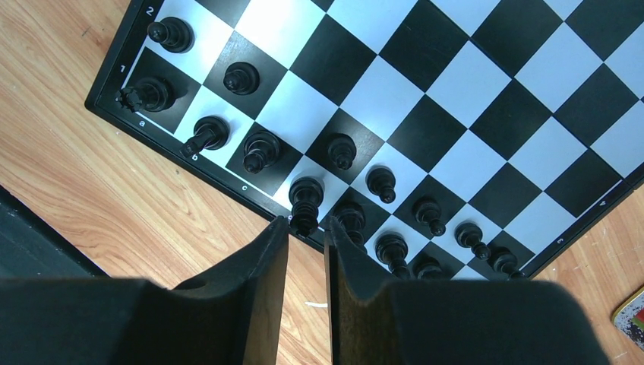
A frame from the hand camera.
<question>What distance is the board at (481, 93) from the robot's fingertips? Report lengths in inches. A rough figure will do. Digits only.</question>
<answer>4</answer>
